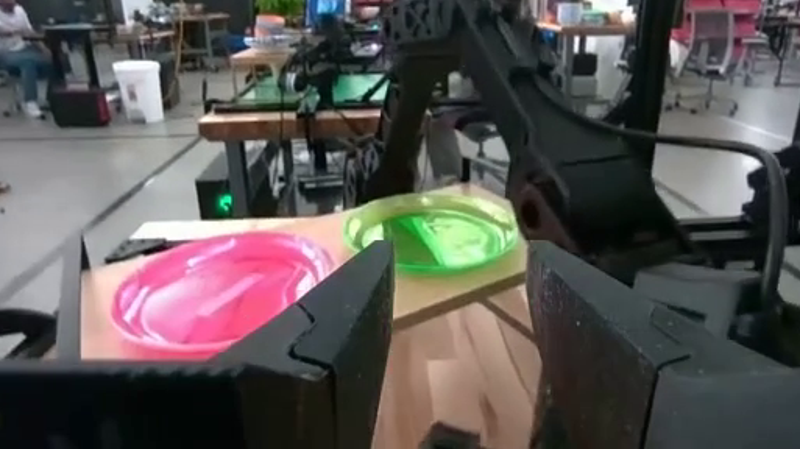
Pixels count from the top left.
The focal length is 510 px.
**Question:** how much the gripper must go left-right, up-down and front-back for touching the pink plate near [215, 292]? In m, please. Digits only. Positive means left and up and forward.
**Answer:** [0.160, -0.149, 0.217]

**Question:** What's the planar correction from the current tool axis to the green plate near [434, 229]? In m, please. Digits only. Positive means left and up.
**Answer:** [-0.001, -0.155]

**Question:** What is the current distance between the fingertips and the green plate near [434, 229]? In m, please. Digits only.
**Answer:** 0.367

